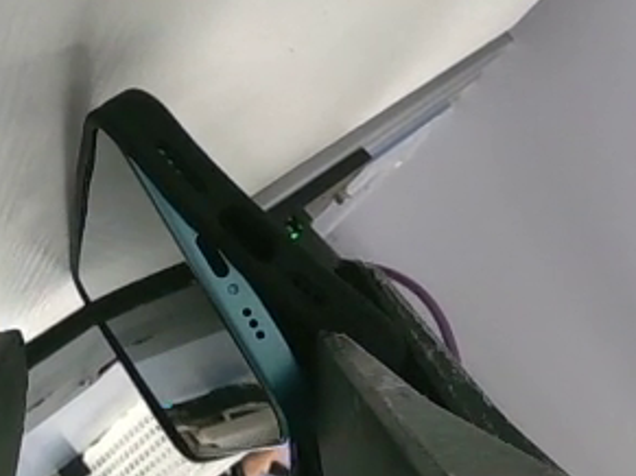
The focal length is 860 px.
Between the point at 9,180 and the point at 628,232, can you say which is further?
the point at 628,232

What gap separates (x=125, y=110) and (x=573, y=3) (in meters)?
0.573

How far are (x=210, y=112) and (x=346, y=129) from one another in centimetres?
22.7

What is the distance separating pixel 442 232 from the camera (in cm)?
80.8

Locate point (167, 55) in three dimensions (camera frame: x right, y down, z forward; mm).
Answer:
(-33, -40, 184)

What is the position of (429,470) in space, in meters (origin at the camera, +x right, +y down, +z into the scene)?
(0.011, 0.023, 0.088)

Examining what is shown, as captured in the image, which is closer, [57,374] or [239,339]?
[239,339]

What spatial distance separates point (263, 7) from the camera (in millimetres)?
207

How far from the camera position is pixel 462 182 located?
0.775m

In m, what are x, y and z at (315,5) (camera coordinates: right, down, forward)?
(-0.001, -0.064, 0.239)

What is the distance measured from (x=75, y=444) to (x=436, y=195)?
400 millimetres

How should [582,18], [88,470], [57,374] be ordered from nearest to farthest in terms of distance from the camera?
[57,374] < [582,18] < [88,470]

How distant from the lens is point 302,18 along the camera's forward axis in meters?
0.241

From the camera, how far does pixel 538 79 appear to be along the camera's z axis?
0.702m

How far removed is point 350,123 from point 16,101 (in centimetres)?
33.1

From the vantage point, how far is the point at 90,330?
1.167 feet

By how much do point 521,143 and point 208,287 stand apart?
2.017 feet

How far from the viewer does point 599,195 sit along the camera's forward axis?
2.359 feet

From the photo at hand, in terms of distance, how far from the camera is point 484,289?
32.06 inches

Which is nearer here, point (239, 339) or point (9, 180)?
point (239, 339)

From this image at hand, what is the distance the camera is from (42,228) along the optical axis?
21.3 cm

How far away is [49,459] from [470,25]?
1.585 ft

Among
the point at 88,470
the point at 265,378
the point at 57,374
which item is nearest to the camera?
the point at 265,378
